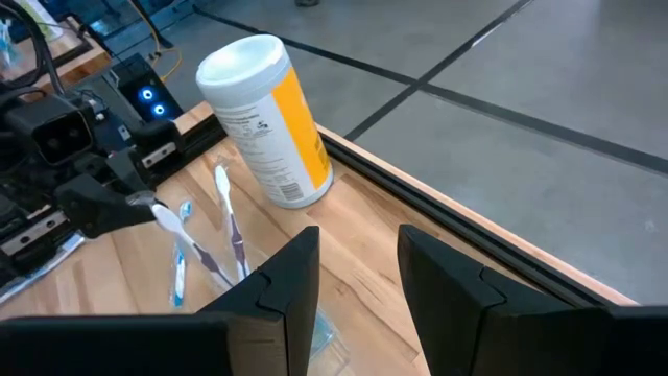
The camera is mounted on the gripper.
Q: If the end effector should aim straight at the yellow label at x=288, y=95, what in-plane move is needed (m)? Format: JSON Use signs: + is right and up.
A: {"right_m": -0.060, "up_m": 0.016}
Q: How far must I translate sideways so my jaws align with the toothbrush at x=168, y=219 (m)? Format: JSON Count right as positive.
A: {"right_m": -0.148}
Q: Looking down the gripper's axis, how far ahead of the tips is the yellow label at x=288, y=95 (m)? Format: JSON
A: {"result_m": 0.293}
